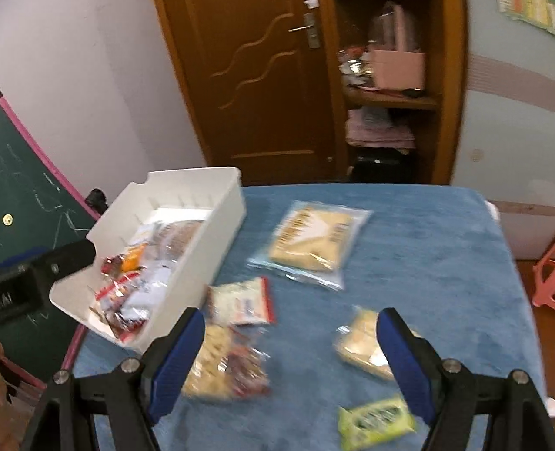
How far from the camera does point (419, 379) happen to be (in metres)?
0.065

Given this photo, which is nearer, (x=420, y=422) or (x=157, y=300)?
(x=420, y=422)

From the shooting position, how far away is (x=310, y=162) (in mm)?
1582

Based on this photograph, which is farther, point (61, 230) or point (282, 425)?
point (61, 230)

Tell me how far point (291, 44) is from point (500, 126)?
1009 mm

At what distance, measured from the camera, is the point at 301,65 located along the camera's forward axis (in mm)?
1178

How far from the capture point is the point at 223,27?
42.56 inches

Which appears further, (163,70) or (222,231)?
(163,70)

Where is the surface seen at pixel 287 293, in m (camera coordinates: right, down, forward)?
(0.013, 0.087, 0.335)

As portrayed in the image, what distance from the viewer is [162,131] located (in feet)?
4.163

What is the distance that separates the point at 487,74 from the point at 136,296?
3.133ft

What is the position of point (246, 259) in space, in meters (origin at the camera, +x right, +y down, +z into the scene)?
(-0.046, 0.051, 0.392)

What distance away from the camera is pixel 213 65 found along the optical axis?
4.103 ft

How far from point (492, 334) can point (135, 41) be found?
1588 mm

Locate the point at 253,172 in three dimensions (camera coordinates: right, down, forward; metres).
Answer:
(-0.156, -0.351, 1.721)

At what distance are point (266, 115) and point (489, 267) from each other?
1376mm

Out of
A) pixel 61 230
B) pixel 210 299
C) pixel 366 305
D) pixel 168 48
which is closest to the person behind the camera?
pixel 366 305

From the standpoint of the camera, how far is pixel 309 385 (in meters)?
0.244

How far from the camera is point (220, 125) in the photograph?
1522mm

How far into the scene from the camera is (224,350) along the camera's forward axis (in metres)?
0.265

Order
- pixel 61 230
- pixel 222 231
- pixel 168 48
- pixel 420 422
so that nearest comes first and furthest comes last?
1. pixel 420 422
2. pixel 222 231
3. pixel 61 230
4. pixel 168 48

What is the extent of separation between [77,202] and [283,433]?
0.735m

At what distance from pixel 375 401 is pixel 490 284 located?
22.4cm
